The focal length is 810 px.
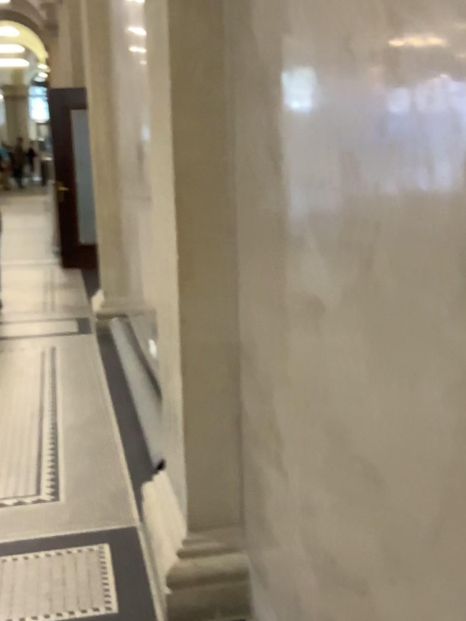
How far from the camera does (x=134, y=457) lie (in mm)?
3981

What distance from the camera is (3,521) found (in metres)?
3.30

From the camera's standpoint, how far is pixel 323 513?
175 cm

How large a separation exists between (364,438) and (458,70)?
0.69 m

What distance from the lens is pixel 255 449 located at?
231 centimetres

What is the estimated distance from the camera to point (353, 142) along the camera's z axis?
4.75ft

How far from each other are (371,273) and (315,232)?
30cm

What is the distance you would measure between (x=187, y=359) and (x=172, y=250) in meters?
0.34

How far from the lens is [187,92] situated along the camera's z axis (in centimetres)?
235

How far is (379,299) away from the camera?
1.38m

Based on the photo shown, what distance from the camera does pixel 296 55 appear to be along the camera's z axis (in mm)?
1727

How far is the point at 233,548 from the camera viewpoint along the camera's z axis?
8.70 ft

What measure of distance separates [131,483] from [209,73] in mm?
2012

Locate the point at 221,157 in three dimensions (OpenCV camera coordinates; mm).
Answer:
(-35, -458, 2420)

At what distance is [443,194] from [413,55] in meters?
0.22

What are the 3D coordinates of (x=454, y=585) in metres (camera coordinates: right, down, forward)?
(0.32, 0.40, 1.16)

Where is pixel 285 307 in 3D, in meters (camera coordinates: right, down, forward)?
(0.12, -0.01, 1.92)
